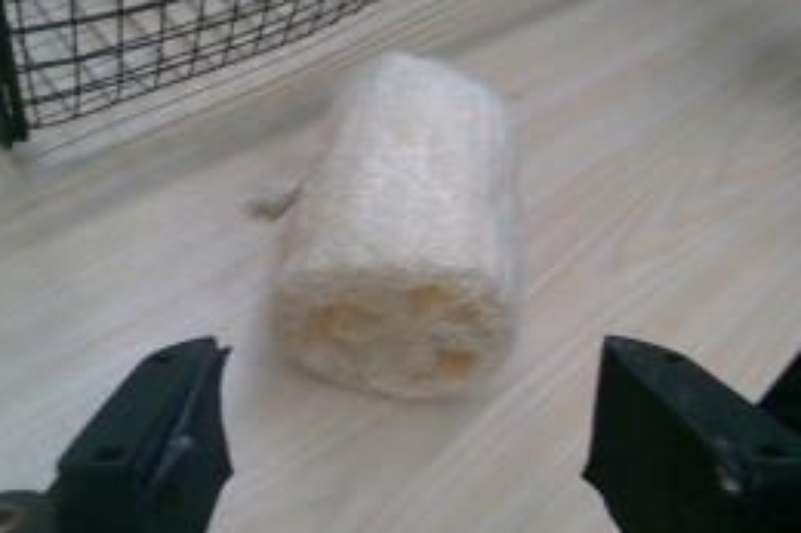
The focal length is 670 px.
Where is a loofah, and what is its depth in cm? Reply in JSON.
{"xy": [402, 251], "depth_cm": 14.8}
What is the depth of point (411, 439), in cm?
20.0
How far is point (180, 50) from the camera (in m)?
0.23
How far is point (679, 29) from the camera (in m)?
0.33
